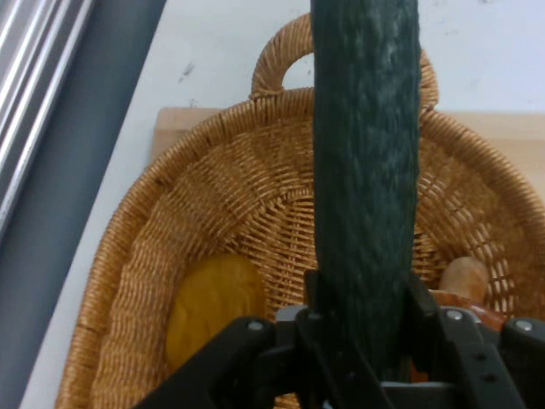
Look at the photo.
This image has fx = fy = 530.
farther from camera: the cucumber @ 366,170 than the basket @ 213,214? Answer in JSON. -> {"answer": false}
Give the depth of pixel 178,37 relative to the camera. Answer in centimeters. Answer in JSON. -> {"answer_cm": 45.3}
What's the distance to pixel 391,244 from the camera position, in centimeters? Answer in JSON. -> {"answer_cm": 15.1}
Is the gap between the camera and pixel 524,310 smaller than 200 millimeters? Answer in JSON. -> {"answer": false}
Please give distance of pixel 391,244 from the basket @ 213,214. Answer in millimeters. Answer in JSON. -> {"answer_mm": 224}
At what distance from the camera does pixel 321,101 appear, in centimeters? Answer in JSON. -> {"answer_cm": 15.0}
